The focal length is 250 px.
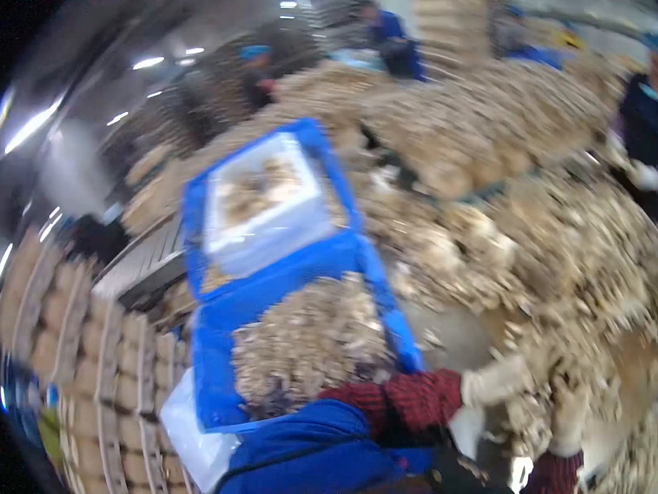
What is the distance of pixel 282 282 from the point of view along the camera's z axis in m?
0.769

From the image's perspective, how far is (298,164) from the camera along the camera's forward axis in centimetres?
67.3

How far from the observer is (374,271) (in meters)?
0.595

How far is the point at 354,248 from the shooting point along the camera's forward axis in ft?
2.168

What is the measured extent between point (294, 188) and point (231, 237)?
0.201m

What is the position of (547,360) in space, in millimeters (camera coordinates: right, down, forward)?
(308, 163, 233)

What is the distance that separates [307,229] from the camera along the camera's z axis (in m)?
0.612

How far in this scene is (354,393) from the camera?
0.323 m

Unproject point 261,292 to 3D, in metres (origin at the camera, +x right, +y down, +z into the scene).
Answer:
(-0.215, 0.138, 0.766)

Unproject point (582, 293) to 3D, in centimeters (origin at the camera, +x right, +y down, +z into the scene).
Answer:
(67.0, 11.7, 41.2)

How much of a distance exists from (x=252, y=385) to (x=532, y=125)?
1161 millimetres

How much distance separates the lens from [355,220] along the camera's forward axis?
712 millimetres

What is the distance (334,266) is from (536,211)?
0.647m

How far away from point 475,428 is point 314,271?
620 mm

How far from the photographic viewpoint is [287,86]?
142.5 cm

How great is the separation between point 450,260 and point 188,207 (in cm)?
108.6

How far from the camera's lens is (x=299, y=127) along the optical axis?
80.9 cm
